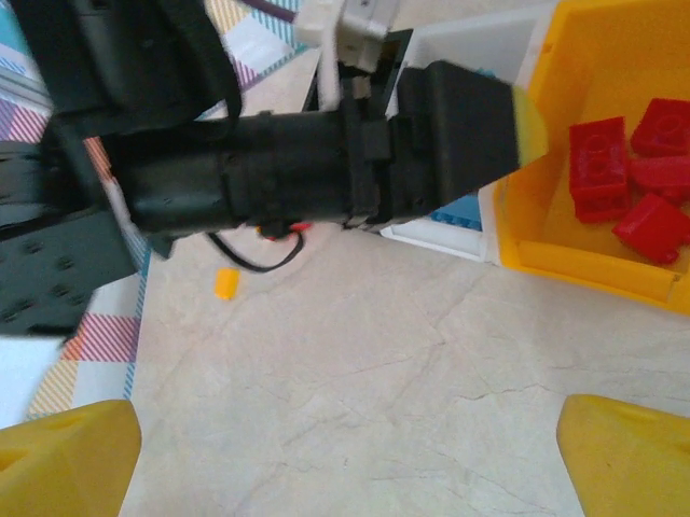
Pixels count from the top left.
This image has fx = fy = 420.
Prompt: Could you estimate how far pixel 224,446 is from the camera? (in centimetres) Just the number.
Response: 54.6

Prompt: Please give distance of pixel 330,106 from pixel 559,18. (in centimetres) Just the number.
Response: 18.8

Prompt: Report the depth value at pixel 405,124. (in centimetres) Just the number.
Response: 17.8

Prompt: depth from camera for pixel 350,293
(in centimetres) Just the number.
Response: 45.7

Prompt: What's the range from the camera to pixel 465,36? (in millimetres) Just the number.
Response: 337

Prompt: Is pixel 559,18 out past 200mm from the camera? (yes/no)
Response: yes

